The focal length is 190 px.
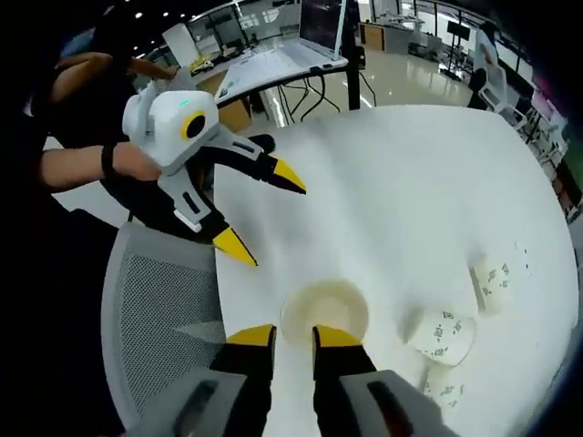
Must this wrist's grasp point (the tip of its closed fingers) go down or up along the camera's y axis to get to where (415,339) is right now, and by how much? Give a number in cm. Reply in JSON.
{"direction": "down", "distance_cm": 6.5}

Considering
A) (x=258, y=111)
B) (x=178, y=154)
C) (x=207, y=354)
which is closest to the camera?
(x=178, y=154)

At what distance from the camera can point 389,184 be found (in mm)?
287

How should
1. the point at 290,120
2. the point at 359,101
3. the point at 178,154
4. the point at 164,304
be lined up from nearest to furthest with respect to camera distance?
the point at 178,154 < the point at 164,304 < the point at 359,101 < the point at 290,120

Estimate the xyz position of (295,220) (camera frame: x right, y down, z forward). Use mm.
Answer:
(3, -15, 297)

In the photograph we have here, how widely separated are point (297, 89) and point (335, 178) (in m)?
2.161

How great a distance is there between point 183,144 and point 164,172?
0.037m

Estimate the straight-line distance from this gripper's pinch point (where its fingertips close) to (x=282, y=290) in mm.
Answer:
135

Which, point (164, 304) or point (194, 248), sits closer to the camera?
point (164, 304)

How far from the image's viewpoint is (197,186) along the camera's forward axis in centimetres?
17.1

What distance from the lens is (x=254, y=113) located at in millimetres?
1701

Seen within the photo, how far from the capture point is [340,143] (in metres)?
0.349

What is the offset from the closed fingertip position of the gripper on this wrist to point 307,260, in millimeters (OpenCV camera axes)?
(8, -12, 139)

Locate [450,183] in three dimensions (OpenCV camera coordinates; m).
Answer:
(0.295, -0.088, 0.259)

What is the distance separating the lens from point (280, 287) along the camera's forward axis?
26.0 centimetres

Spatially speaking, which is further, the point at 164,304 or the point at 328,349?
the point at 164,304

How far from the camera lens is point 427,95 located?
57.86 inches

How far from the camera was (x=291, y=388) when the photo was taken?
0.194m

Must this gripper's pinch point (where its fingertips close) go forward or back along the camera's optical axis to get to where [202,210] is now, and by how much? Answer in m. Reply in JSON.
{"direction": "forward", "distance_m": 0.038}

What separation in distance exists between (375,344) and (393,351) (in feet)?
0.095

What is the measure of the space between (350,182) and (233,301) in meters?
0.270

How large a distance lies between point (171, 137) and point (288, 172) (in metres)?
0.131

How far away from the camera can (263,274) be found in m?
0.273

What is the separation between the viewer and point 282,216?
1.005ft

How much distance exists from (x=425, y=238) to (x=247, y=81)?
42.7 centimetres

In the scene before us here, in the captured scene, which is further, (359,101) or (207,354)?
(359,101)

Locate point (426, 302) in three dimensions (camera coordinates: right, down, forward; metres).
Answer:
(0.184, 0.101, 0.202)
